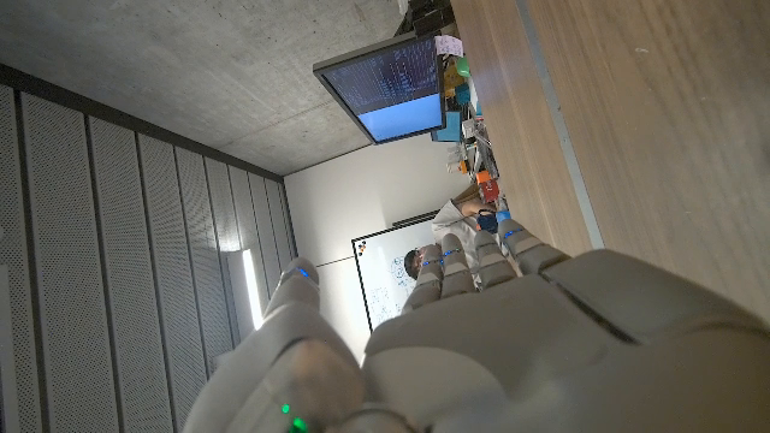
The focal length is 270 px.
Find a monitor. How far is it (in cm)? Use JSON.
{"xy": [391, 87], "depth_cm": 91.1}
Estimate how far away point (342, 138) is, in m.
2.22
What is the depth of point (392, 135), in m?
1.32
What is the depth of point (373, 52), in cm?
73.7
